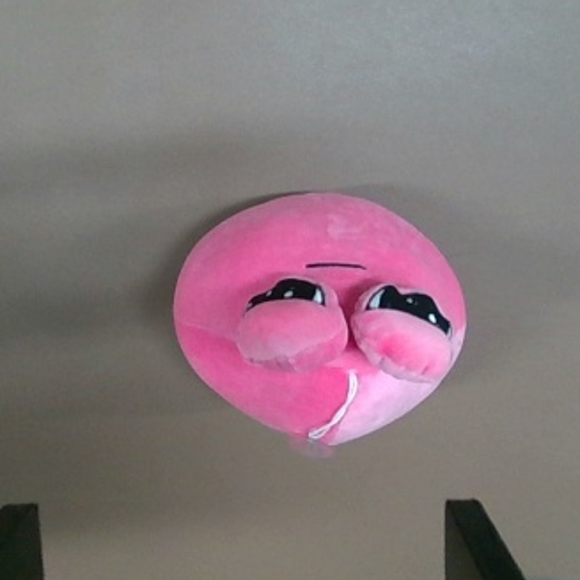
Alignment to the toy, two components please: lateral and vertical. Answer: 0.027 m to the right and 0.015 m up
